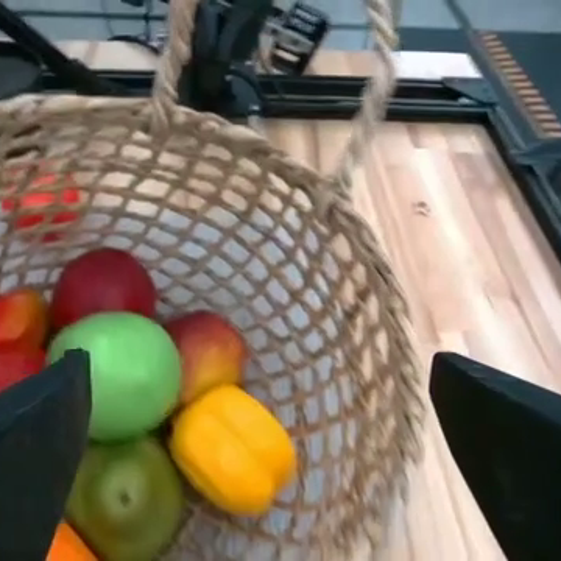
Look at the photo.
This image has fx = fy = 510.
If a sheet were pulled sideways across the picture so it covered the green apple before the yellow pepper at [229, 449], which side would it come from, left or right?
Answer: Left.
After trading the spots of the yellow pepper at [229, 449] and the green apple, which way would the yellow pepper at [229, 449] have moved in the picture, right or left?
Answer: Left.
